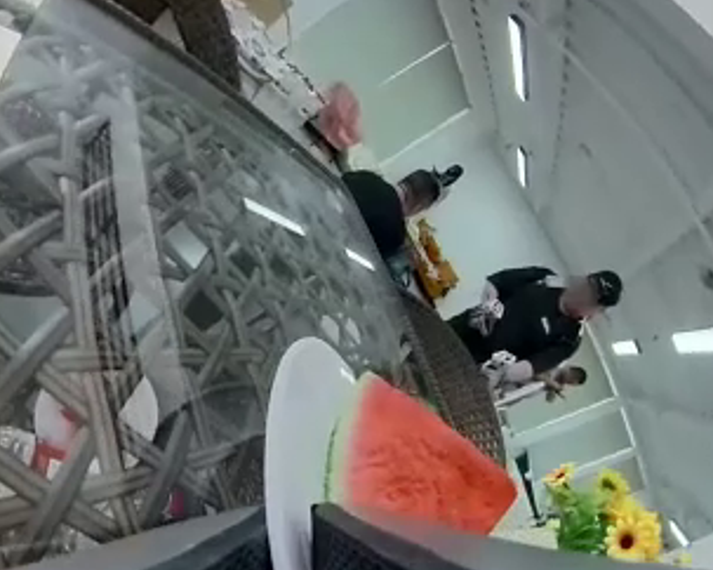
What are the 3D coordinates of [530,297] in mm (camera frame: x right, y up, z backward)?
(920, -53, -1830)

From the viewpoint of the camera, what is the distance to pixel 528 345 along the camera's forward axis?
177.9 cm

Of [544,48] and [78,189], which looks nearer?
[78,189]

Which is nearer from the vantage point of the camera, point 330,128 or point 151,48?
point 151,48

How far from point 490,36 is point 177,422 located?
17.873 ft

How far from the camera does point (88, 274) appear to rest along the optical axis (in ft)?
0.348

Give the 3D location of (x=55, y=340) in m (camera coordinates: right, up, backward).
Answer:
(-0.090, -0.015, -0.083)

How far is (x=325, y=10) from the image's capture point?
3559mm

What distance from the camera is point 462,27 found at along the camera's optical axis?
4.300 metres

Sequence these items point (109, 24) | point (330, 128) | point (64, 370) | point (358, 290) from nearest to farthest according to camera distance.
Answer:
point (64, 370), point (109, 24), point (358, 290), point (330, 128)

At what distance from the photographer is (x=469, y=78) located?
510.7cm

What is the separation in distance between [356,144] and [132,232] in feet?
17.130

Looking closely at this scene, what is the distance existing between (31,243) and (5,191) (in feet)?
0.074

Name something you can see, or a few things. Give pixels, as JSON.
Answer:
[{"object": "plate", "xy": [300, 453]}, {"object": "watermelon", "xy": [422, 458]}]

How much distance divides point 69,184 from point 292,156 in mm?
278

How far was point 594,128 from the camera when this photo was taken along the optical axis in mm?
3139

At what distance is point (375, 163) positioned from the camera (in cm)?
526.4

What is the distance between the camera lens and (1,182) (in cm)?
8.6
